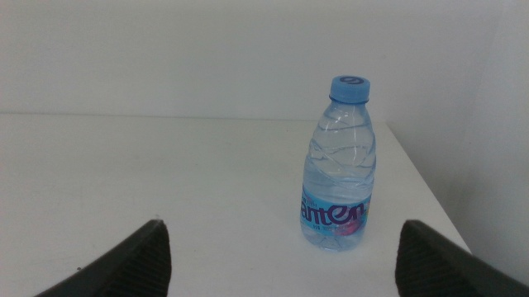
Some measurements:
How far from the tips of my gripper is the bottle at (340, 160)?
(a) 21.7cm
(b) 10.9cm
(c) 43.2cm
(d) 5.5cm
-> a
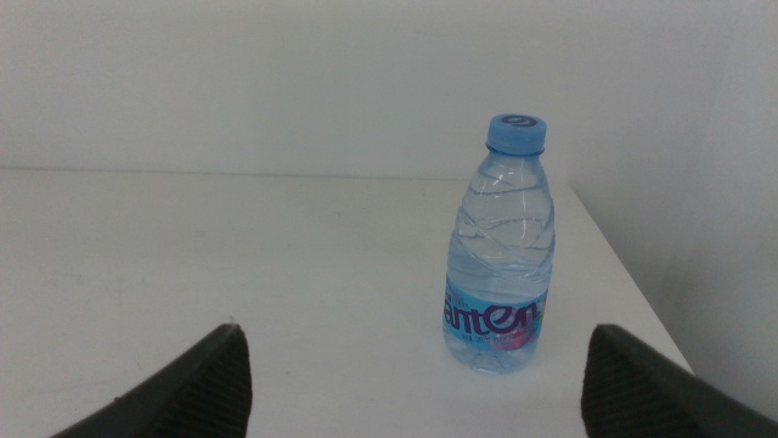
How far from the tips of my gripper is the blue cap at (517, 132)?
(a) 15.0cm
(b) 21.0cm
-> b
